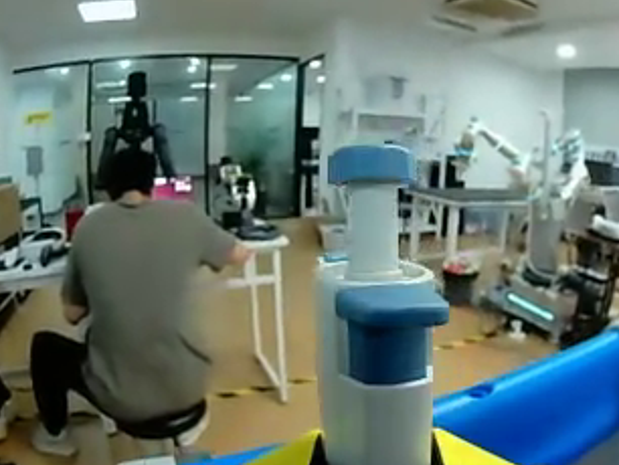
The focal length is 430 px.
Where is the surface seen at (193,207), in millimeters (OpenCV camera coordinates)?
(-371, -84, 1337)

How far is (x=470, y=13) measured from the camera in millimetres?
3795

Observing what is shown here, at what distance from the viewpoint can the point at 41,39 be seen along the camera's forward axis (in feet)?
13.907

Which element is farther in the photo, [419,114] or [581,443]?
[419,114]

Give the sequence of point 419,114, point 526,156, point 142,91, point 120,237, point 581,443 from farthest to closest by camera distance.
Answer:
point 419,114 > point 142,91 > point 526,156 > point 120,237 > point 581,443

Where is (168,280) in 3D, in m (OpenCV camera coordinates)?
(-0.411, 0.130, 1.199)

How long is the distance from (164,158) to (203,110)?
9.472 ft

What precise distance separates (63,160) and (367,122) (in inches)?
152.24

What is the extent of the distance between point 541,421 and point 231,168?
180.2 centimetres

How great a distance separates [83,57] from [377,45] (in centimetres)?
373.3

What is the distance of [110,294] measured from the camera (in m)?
1.117

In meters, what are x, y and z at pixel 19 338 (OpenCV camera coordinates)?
(-1.976, 0.634, 2.337)

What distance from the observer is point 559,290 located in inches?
90.36

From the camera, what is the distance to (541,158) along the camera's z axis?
2.882 meters

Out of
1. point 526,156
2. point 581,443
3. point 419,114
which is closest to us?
point 581,443

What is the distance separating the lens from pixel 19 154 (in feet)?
15.168

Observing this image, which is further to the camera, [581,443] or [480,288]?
[480,288]

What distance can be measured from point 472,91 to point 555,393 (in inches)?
216.99

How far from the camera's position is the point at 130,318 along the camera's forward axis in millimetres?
1109

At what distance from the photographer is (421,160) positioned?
4942 millimetres

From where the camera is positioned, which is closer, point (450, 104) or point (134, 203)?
point (134, 203)

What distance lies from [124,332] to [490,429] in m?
1.127

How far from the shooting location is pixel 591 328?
220.5 centimetres
